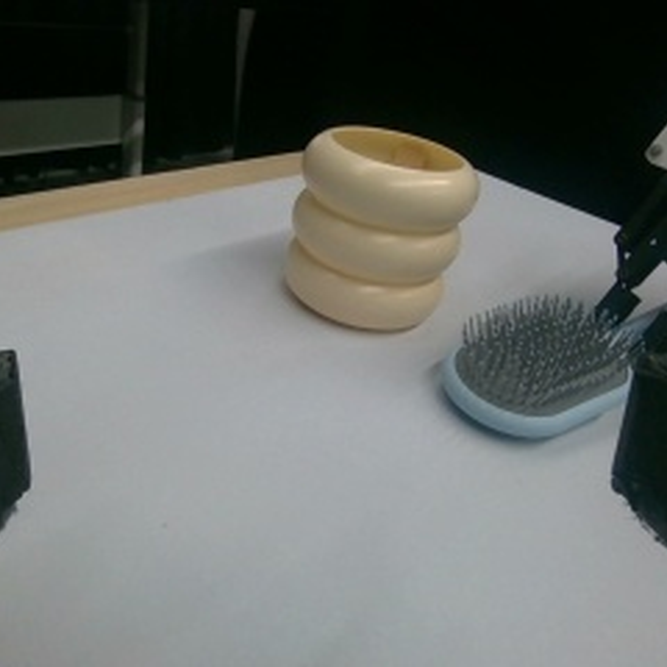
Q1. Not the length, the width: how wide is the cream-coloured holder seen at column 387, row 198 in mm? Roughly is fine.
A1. 98

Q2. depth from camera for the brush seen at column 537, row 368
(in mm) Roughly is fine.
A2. 313

